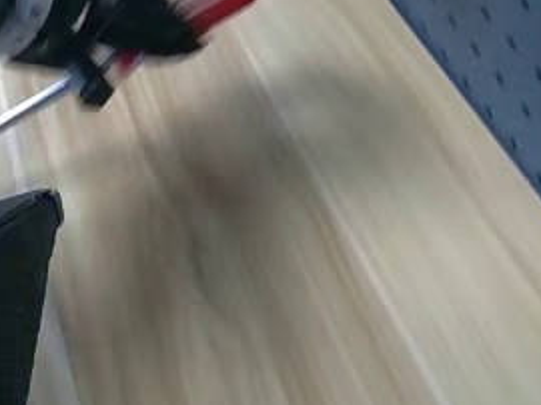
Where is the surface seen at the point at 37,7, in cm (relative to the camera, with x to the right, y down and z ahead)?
(-8.9, -7.5, 29.4)

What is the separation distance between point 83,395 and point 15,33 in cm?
15.1

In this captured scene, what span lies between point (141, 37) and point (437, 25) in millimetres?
198

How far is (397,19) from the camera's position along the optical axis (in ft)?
1.615

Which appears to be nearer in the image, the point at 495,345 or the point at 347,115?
the point at 495,345

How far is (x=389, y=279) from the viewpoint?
0.370 meters

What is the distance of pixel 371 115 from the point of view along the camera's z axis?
43.7cm

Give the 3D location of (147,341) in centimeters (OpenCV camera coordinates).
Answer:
(-5.4, 6.0, 34.8)

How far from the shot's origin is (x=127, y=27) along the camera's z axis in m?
0.326

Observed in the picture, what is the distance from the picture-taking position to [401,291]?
366 mm

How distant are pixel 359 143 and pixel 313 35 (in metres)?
0.093

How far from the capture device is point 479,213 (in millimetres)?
397

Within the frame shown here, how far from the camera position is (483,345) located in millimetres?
350

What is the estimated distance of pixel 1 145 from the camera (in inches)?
16.34

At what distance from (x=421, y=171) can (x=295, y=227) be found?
7.7 centimetres

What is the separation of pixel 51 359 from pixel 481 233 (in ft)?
0.689

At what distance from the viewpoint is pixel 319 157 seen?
41.6 centimetres

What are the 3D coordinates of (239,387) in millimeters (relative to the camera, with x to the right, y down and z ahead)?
(-13, 77, 336)

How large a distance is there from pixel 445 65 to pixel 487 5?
60mm
